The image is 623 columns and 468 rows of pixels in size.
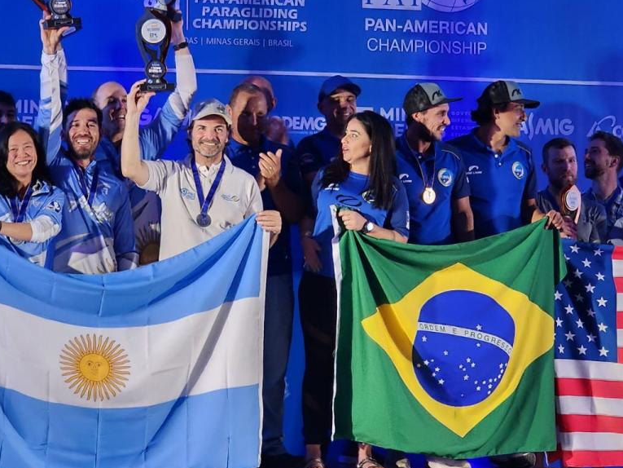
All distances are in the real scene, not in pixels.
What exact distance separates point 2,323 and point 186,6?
8.82ft

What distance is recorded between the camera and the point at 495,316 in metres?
6.66

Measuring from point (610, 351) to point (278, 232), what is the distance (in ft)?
6.36

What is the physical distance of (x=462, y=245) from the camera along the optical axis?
6.65m

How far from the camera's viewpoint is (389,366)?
21.3ft

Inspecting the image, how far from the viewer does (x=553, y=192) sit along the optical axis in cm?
805

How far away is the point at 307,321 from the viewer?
719 cm

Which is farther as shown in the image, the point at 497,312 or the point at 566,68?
the point at 566,68

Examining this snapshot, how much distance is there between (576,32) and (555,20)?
0.53ft

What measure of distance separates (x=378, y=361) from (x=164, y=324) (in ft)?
3.48

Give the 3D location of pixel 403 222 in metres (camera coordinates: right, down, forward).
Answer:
(0.47, -0.06, 6.78)

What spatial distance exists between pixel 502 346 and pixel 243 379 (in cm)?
132

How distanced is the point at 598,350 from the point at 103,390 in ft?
8.60

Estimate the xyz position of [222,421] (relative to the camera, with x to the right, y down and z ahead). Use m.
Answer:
(-0.43, 0.90, 6.39)

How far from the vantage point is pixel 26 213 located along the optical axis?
258 inches

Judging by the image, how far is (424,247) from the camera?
6.60 meters

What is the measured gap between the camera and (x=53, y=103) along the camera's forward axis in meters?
6.76

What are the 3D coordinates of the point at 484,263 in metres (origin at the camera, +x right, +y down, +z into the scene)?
(0.87, 0.15, 6.67)

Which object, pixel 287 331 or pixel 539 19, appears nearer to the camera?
pixel 287 331

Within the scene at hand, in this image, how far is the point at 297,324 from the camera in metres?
8.33
